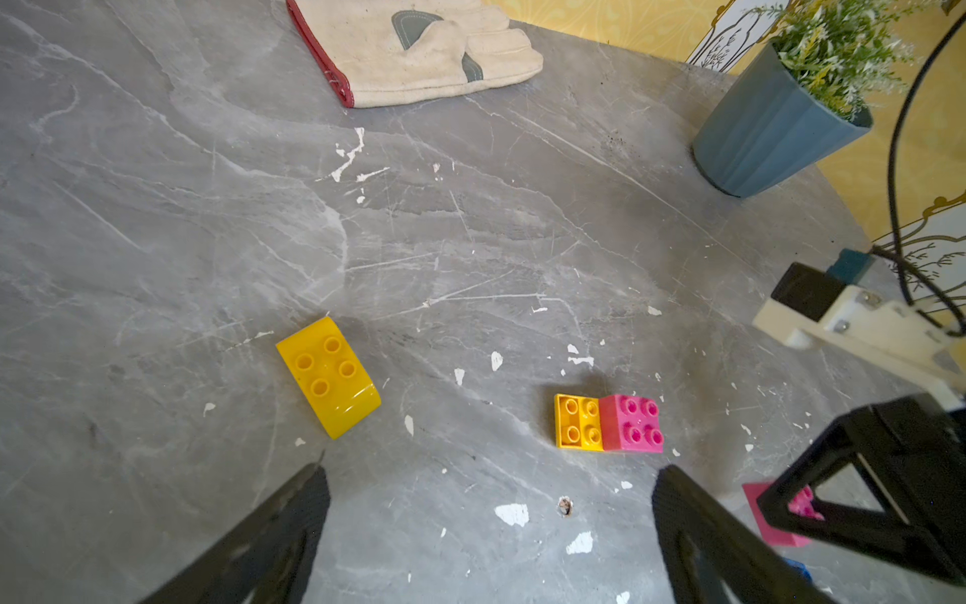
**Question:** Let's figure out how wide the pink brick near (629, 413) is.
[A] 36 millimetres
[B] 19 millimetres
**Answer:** A

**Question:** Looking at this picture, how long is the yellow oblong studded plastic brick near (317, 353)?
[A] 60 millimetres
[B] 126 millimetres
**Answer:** A

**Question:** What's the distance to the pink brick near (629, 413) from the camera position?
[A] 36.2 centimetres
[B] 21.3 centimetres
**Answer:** B

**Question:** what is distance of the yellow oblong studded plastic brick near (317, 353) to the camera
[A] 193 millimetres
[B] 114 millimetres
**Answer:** A

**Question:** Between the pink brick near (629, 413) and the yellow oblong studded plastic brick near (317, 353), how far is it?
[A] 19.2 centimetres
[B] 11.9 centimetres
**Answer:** A

